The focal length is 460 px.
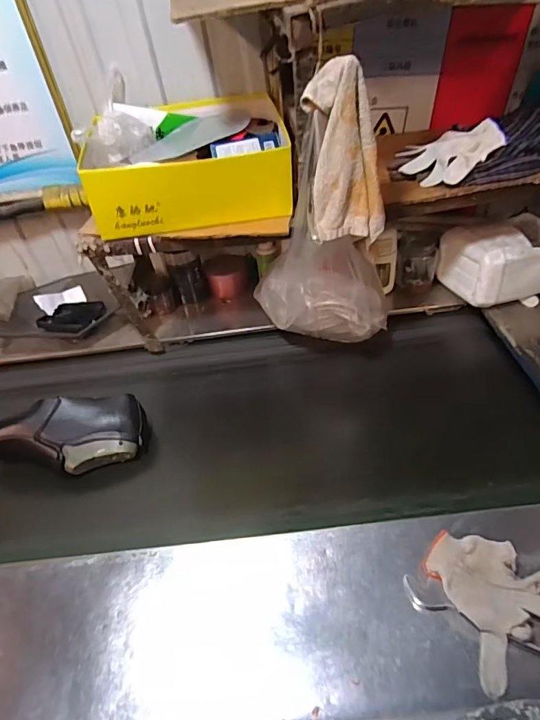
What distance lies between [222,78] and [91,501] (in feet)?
2.65

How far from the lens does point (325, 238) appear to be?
0.70m

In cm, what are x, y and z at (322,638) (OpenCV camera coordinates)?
(6.1, 32.4, 53.3)

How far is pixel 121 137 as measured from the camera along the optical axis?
813mm

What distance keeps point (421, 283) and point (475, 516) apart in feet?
1.86

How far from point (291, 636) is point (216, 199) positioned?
2.124 feet

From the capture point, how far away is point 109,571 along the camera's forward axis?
0.60 m

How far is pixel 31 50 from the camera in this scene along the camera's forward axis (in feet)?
2.71

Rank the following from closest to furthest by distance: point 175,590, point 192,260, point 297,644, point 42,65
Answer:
point 297,644, point 175,590, point 42,65, point 192,260

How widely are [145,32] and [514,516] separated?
98.8cm

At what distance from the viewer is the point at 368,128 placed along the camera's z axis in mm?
621

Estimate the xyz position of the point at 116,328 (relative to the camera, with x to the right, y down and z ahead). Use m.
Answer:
(-0.350, -0.071, 1.045)

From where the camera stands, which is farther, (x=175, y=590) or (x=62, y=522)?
(x=62, y=522)

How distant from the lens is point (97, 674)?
1.711 feet

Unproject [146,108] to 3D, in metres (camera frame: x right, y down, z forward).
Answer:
(-0.240, -0.490, 0.892)

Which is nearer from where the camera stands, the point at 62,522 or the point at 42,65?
the point at 62,522

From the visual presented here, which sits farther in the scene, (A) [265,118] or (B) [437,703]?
(A) [265,118]

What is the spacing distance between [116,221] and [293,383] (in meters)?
0.43

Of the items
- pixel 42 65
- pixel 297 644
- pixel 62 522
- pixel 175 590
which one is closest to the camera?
pixel 297 644

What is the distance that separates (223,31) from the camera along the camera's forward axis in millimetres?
820

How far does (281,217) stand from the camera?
2.583ft

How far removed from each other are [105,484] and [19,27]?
814mm

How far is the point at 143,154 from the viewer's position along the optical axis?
0.86m
